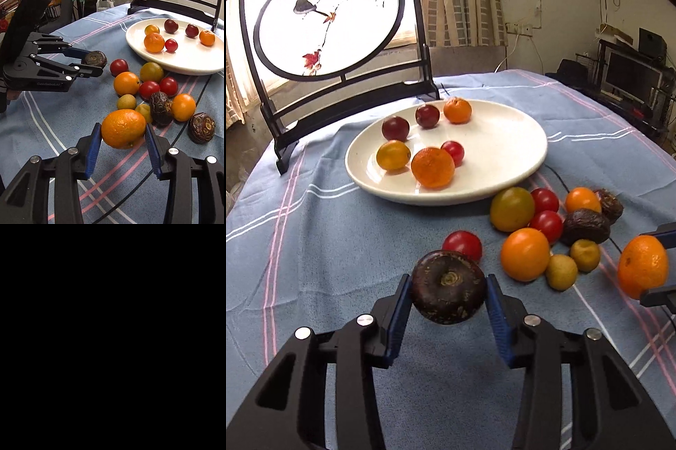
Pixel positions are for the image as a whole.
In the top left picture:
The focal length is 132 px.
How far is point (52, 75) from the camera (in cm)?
13.2
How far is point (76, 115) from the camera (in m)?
0.188
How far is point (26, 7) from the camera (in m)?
0.071
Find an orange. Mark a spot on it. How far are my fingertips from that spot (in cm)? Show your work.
Where the fingertips would meet: pixel (125, 128), depth ≈ 12.9 cm
Orange: pixel (123, 128), depth ≈ 10.5 cm
Forward = object depth - fingertip depth = 10.5 - 12.9 = -2.4 cm
Right of the fingertips ≈ -0.1 cm
Down from the fingertips ≈ -0.7 cm
Total distance = √(forward² + right² + down²) = √((-2.4)² + (-0.1)² + (-0.7)²) = 2.5 cm
